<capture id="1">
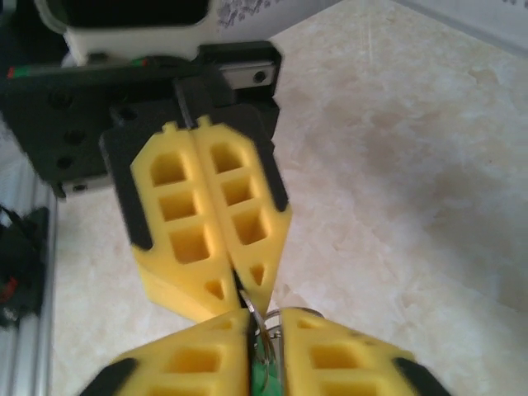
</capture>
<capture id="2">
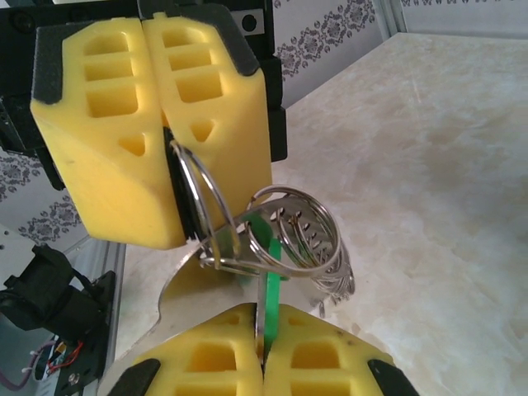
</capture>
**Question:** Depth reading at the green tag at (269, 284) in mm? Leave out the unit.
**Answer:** 73

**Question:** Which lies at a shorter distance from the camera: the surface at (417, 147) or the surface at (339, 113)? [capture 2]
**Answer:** surface at (417, 147)

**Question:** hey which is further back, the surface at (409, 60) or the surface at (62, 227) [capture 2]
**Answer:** surface at (62, 227)

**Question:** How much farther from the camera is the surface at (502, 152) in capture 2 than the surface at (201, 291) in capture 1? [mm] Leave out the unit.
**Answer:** 247

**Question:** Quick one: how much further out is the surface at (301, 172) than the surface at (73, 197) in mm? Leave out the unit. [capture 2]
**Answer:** 423

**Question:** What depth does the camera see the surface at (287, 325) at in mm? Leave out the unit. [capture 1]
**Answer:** 78

